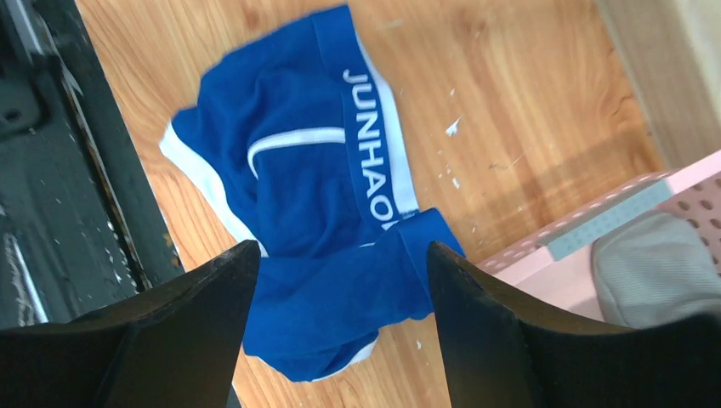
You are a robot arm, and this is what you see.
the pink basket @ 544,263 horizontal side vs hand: right
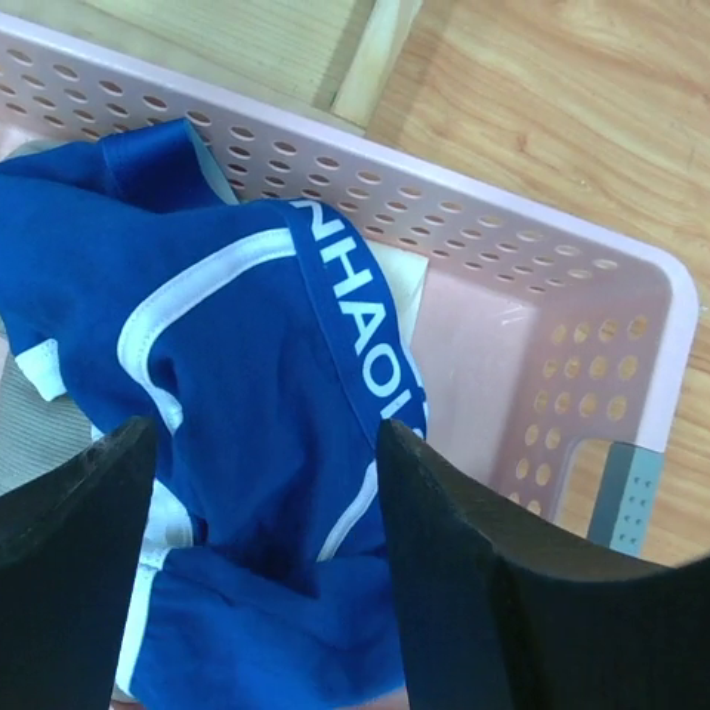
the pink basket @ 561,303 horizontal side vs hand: right
